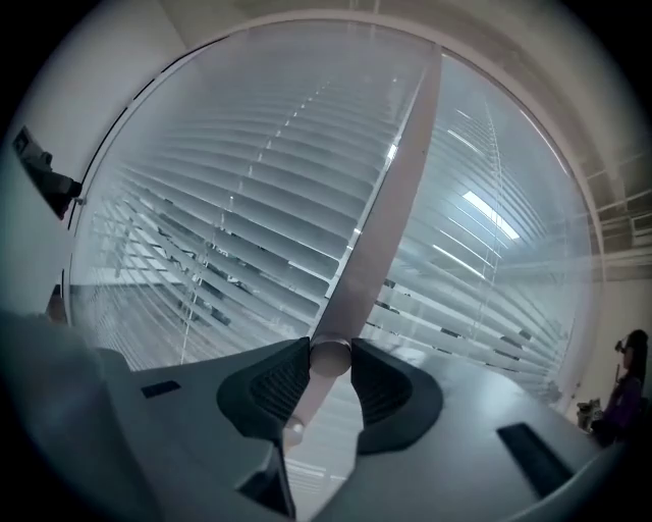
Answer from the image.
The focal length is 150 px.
Find the depth of the spot at pixel (344,360). Answer in cm. A rough figure will do.
10

Find the depth of the spot at pixel (321,361). Answer in cm. A rough figure will do.
10

Find the depth of the spot at pixel (345,351). Answer in cm. A rough figure will do.
10

